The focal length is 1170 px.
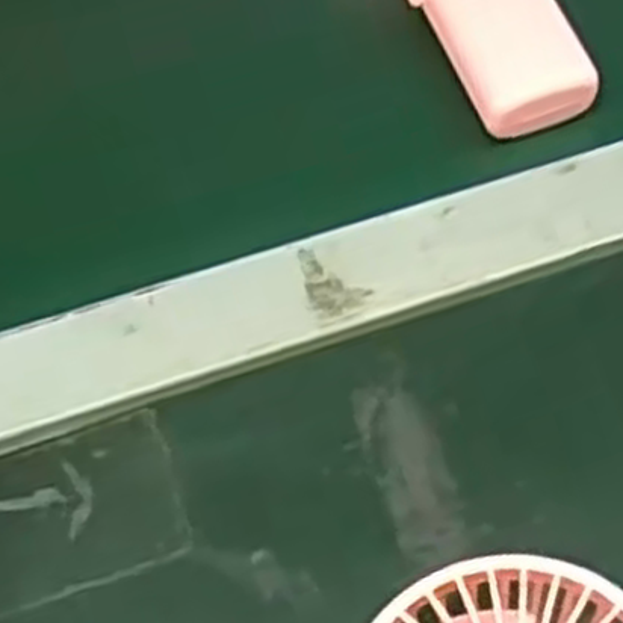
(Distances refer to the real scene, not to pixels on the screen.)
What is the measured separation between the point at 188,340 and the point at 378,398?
0.234 feet

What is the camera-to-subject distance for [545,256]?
1.299ft

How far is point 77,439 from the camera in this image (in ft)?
1.26

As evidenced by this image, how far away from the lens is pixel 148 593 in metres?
0.35

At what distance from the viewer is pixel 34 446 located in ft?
1.27

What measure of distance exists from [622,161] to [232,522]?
0.633 feet

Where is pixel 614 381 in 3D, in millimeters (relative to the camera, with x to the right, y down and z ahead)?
(97, 22, 367)

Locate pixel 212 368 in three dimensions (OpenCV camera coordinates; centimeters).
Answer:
(-3.2, 1.9, 39.3)

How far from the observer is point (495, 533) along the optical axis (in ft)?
1.14

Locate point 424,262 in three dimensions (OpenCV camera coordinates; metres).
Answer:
(0.039, -0.017, 0.401)

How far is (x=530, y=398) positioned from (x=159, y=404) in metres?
0.12

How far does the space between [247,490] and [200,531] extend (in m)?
0.02

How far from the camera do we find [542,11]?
44.2cm

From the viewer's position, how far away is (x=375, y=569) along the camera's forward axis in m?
0.35

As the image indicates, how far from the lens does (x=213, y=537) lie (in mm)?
356

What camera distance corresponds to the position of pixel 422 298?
1.290 ft

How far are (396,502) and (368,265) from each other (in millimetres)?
88

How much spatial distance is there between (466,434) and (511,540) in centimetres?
3.7
